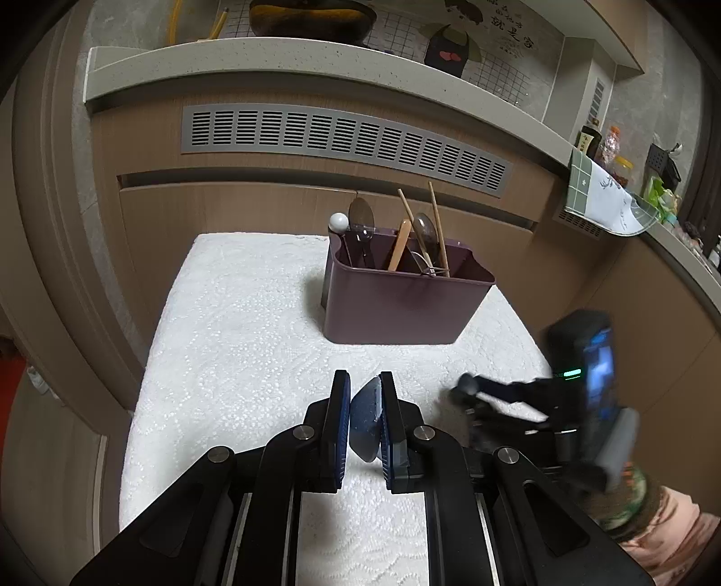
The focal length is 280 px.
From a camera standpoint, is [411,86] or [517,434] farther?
[411,86]

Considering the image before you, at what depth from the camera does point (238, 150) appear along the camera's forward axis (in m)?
0.348

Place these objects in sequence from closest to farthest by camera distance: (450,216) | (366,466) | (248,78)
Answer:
(366,466), (248,78), (450,216)

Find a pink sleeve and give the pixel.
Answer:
[676, 532]

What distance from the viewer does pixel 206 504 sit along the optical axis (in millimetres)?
43

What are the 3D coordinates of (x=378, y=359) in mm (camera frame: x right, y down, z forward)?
(20, 62, 311)

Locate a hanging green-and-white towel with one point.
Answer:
(595, 194)

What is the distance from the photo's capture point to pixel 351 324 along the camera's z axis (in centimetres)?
29.4

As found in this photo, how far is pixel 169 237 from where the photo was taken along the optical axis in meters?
0.412

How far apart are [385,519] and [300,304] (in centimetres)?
26.4

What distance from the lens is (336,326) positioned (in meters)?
0.295

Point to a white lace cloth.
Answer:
(235,338)

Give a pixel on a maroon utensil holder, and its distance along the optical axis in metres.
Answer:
[397,307], 0.287 metres

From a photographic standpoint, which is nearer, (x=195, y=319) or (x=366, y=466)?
(x=366, y=466)

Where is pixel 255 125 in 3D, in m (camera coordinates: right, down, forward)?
(-0.158, -0.268, 0.328)

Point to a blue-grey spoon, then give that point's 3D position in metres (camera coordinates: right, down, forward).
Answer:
[366, 419], at (0.002, 0.041, 0.092)

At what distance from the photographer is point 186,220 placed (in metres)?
0.402

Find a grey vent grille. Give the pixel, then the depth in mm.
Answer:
(343,140), 374 mm

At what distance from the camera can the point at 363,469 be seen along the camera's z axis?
0.212m

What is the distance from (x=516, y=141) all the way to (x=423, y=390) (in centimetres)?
48.4

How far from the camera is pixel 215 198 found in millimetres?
393

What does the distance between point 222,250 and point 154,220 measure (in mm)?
169

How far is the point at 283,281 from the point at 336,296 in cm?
13.4
